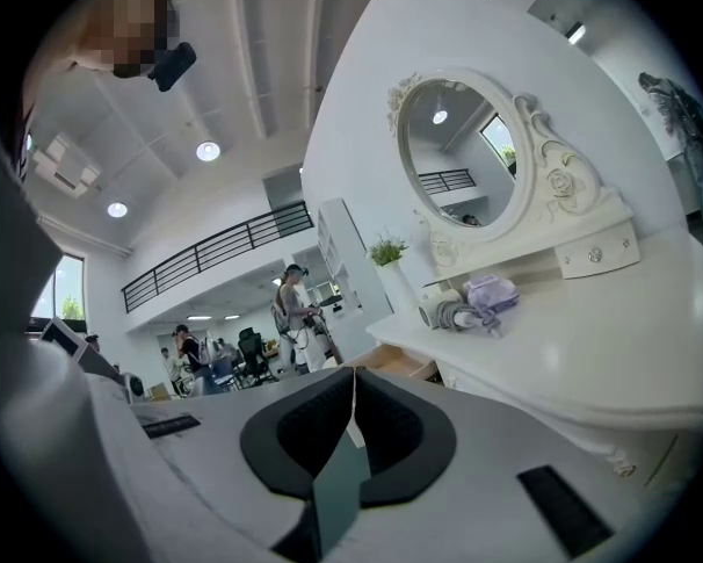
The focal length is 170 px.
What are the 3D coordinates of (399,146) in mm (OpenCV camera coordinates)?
(215, -606, 654)

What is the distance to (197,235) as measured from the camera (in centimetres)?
356.0

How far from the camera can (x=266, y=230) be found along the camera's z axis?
3904 millimetres

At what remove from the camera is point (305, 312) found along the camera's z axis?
1850mm

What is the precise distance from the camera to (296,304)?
1.906m

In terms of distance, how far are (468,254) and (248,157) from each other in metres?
5.985

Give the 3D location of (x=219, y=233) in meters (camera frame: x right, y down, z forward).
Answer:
(-3.249, -1.163, 3.645)

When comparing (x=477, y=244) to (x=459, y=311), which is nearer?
(x=459, y=311)

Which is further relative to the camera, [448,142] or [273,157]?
[273,157]

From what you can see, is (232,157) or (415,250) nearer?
(415,250)

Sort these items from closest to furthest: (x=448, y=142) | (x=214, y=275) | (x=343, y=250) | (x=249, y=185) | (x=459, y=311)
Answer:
1. (x=459, y=311)
2. (x=448, y=142)
3. (x=343, y=250)
4. (x=214, y=275)
5. (x=249, y=185)

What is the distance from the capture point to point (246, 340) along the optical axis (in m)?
2.660

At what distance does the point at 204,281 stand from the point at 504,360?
16.011 feet

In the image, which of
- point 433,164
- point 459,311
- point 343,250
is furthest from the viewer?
point 343,250

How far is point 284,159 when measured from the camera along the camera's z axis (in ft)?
14.029

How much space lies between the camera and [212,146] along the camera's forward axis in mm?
2795

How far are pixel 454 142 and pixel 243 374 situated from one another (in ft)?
12.722

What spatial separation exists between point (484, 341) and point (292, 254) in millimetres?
3975

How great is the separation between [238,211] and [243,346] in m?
3.326

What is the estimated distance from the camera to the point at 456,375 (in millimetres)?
273

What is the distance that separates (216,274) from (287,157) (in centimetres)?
377.6

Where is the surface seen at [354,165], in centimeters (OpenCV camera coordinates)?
(2.0, -85.5, 114.4)

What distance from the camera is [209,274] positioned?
11.362ft
